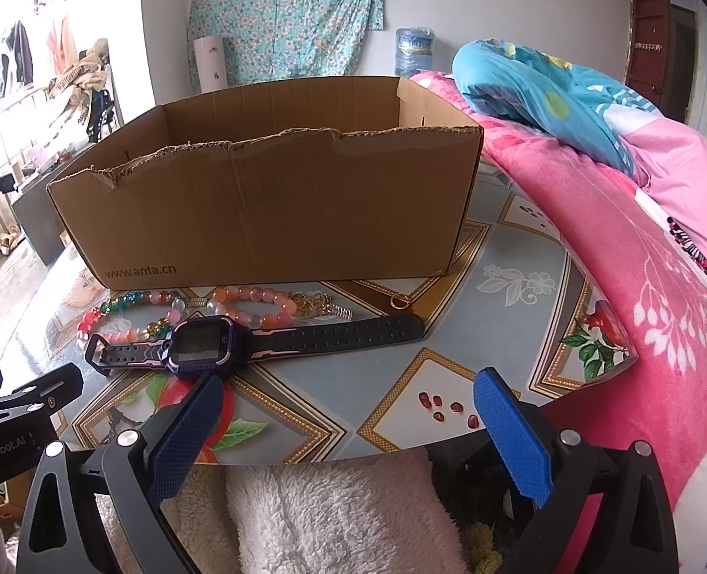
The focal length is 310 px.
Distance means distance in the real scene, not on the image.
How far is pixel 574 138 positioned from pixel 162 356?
0.63 m

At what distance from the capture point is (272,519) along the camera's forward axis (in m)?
0.12

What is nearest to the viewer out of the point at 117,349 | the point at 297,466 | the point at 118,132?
the point at 297,466

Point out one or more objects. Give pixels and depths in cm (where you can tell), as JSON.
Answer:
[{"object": "gold chain", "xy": [320, 305]}, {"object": "open cardboard box", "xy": [270, 209], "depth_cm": 17.2}, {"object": "pink blanket", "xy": [658, 279]}, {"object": "orange bead bracelet", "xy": [255, 301]}, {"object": "multicoloured bead bracelet", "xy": [125, 316]}, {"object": "purple watch", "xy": [203, 345], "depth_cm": 16.5}]

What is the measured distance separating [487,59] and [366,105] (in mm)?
306

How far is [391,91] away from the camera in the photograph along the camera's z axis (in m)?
0.31

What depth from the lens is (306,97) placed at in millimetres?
310

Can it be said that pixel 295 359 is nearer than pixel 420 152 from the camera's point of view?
No

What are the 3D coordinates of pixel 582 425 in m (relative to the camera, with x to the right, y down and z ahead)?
(0.143, 0.085, 0.137)

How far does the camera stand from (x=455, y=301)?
207 mm

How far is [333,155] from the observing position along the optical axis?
15.0cm

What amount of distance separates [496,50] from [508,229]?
0.51 metres

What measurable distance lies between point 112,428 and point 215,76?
217.0 centimetres

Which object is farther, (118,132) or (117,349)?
(118,132)

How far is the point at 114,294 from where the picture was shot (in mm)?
211

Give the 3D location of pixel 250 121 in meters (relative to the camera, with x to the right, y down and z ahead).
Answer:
(-0.125, -0.204, 0.323)

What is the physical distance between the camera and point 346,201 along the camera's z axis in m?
0.17

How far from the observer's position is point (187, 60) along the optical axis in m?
1.48
